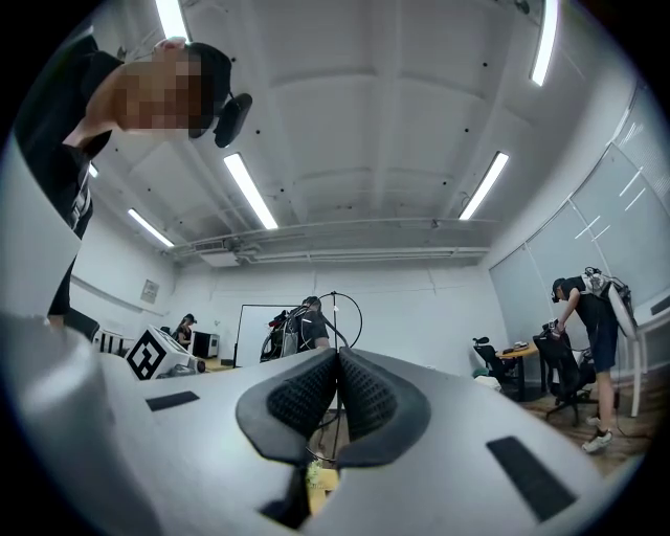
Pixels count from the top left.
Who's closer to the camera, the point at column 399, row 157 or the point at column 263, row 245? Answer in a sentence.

That would be the point at column 399, row 157.

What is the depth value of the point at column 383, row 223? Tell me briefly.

Looks like 3.12m.

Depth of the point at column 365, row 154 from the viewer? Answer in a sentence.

It's about 2.26m away.

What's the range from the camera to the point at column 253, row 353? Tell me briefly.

Depth: 1.84m.

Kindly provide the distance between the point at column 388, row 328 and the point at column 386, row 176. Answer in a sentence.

I'd say 2.82m.

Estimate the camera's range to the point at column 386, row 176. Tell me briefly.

Roughly 2.65m from the viewpoint.

